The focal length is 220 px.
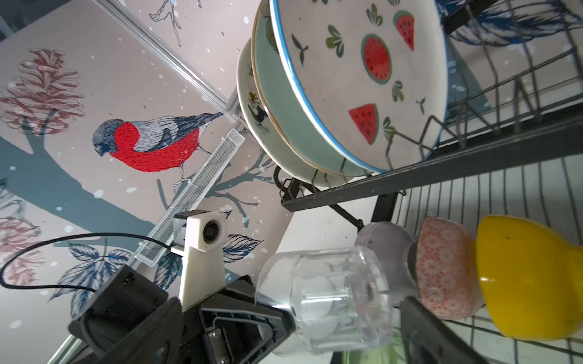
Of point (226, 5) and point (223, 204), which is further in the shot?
point (223, 204)

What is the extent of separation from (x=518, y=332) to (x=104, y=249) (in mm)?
825

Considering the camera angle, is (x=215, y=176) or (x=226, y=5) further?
(x=215, y=176)

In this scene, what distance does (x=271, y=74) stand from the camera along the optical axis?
0.183 meters

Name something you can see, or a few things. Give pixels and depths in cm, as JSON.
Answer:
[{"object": "lilac bowl", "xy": [382, 240], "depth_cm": 29.9}]

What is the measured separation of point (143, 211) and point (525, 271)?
0.802 m

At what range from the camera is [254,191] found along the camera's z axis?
855 mm

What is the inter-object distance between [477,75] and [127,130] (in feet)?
2.961

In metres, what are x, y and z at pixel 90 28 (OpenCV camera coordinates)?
(-0.616, -0.442, 0.667)

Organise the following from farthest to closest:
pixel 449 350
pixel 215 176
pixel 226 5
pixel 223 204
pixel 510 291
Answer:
pixel 223 204
pixel 215 176
pixel 226 5
pixel 510 291
pixel 449 350

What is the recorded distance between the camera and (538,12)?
1.088 ft

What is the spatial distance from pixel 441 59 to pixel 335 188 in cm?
17.4

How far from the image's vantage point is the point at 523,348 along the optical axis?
223 millimetres

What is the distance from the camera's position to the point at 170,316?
0.085 m

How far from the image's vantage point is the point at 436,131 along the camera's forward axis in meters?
0.213

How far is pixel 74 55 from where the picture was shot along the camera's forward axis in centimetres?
63.7

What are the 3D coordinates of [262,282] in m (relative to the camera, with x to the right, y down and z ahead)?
(-0.024, 0.080, 0.185)

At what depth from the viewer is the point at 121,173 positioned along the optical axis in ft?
2.123
